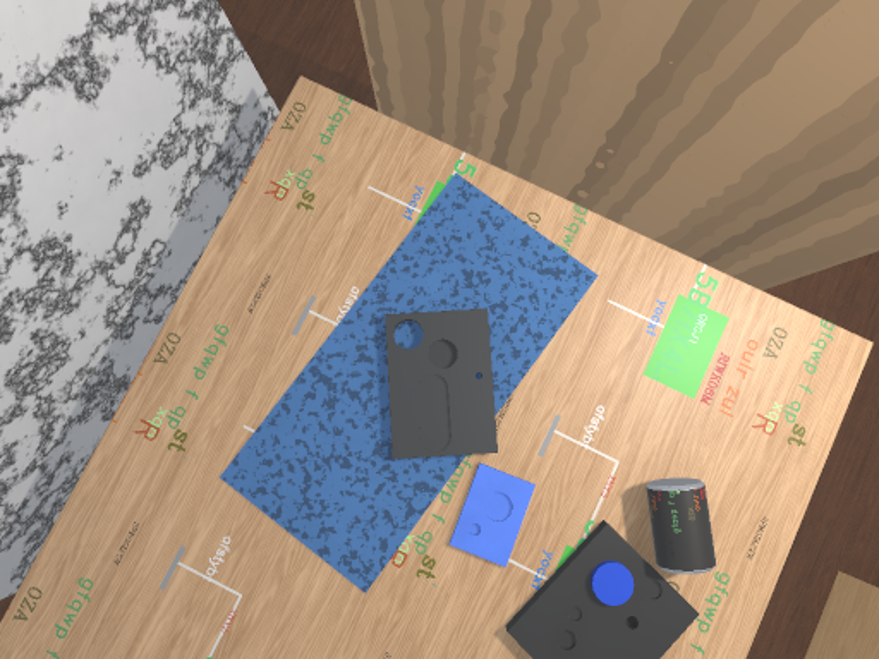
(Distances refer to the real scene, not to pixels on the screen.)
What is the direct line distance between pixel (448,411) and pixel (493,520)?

6.4 inches

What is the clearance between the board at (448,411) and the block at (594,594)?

6.7 inches

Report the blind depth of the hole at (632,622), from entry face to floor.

0.6 inches

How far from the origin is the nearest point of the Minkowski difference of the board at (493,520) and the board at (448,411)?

0.5 inches

